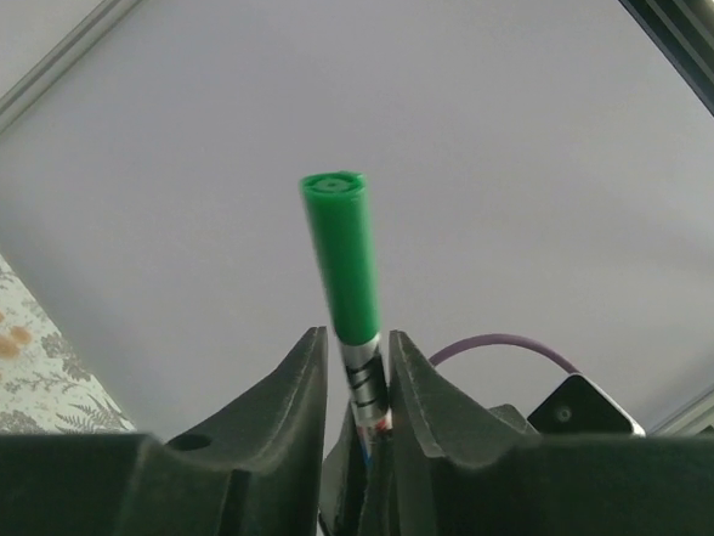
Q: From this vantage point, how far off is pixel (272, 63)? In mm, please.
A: 804 mm
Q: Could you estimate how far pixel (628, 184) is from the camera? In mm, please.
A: 746 mm
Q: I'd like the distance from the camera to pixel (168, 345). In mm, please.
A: 834 mm
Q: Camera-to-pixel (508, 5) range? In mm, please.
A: 759 mm
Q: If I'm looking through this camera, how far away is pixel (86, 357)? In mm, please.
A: 802 mm
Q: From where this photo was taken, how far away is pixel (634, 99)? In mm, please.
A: 741 mm
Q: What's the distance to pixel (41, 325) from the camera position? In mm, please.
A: 762 mm
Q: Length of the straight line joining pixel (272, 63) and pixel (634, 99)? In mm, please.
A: 537 mm
